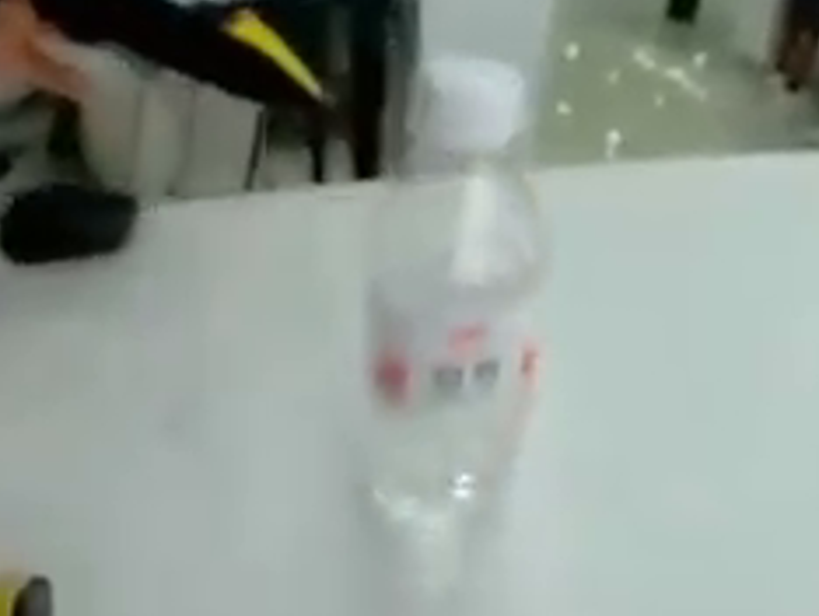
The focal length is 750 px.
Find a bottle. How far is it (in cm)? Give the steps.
Position in the image: (460, 260)
Endpoints: (369, 291), (533, 300)
Size in the image = sqrt((533 - 369)**2 + (300 - 291)**2) = 164 px
Physical size ~ 5.2 cm
Depth = focal length * physical size / size in the image = 750 * 5.2 / 164 = 23.8 cm
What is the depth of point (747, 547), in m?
0.280
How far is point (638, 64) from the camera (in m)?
3.746
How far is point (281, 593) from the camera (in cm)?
25.1
